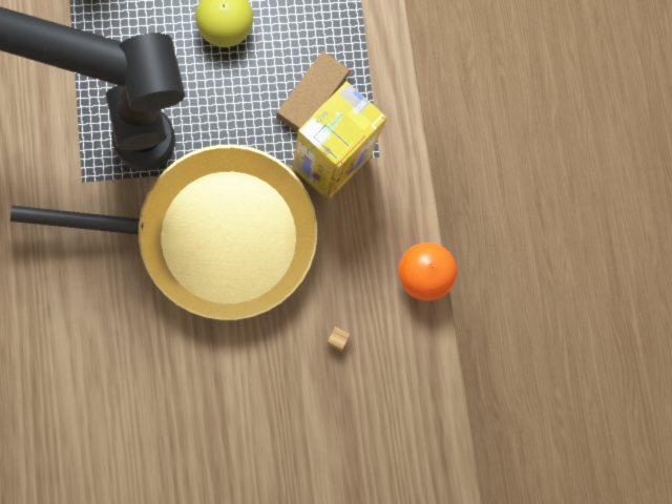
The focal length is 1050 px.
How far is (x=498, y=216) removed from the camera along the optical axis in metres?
2.267

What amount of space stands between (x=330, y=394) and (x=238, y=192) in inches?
12.03

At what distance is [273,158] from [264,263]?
0.145 meters

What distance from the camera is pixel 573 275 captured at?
2.257 metres

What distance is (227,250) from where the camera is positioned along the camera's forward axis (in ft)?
4.753

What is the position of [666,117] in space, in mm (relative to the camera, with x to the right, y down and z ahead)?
(724, -296, 2339)

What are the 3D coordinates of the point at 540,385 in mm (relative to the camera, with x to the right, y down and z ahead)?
(424, 278, 2208)

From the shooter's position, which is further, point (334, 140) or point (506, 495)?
point (506, 495)

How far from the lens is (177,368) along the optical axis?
1.418 m

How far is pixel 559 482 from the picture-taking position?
217.5cm

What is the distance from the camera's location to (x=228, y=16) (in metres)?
1.436

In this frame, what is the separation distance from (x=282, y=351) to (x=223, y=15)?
0.466 m

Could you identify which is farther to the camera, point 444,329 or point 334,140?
point 444,329

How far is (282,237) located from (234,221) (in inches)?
2.79

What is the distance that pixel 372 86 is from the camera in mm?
1513

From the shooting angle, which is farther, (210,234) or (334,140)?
(210,234)

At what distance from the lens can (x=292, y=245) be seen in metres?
1.458
